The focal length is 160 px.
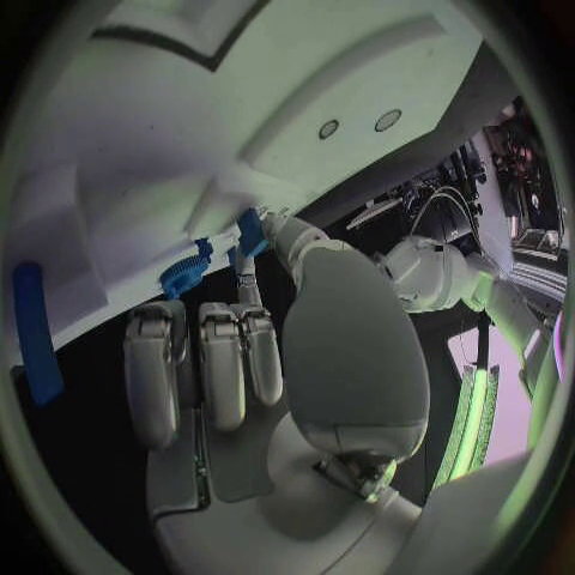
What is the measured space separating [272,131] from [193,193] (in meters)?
0.051

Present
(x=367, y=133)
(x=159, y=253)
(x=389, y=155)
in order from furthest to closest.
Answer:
(x=389, y=155)
(x=159, y=253)
(x=367, y=133)

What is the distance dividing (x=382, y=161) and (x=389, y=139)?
0.232 ft

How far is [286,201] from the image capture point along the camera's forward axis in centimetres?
14.8

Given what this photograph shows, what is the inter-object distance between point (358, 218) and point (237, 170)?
4.903 feet

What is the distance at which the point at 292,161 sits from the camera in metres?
0.088

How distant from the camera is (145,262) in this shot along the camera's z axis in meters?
0.106

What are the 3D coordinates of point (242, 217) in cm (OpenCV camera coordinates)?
(-3.3, -4.5, 12.5)

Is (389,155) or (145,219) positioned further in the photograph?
(389,155)

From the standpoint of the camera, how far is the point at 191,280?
0.566ft

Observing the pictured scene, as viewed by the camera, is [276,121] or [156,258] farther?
[156,258]

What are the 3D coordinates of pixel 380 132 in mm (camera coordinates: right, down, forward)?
(73, -93, 88)

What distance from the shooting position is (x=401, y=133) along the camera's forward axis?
0.326ft

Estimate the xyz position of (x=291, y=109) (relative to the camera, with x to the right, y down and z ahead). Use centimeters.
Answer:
(0.4, -6.1, 5.4)

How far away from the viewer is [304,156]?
8.8cm

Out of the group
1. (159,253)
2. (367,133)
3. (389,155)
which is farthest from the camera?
(389,155)

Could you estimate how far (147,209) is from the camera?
0.063 m

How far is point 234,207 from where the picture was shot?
10.8 cm

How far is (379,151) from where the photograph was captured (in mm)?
126

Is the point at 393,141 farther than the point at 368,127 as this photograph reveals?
Yes

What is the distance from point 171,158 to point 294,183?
0.094 m

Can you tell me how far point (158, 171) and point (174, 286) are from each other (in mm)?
148
